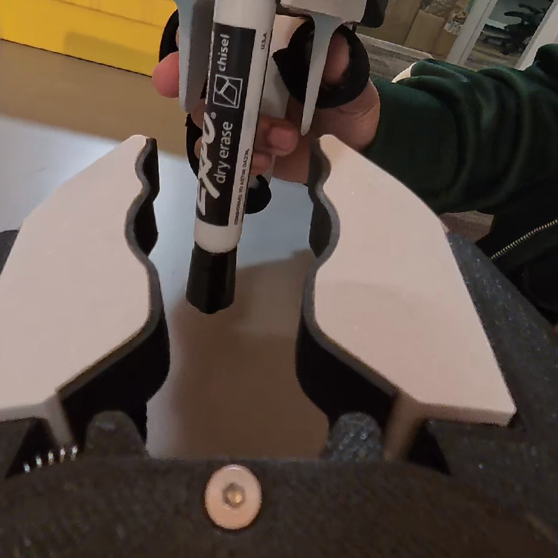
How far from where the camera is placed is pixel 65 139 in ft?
1.006

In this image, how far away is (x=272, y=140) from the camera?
20.7 centimetres

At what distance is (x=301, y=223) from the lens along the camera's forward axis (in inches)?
12.76

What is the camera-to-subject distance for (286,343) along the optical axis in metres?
0.246

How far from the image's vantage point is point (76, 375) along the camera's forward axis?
0.069 meters

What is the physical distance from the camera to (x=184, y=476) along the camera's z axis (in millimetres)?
57

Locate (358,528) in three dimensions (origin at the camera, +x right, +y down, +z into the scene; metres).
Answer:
(0.007, 0.024, 0.055)

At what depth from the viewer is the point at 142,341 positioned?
7.3cm

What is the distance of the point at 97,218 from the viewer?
9.2cm

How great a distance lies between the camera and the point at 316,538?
0.178 feet

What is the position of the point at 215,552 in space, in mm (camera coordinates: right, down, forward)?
(-7, 25, 53)

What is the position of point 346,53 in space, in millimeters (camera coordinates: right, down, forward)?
(26, -89, 174)
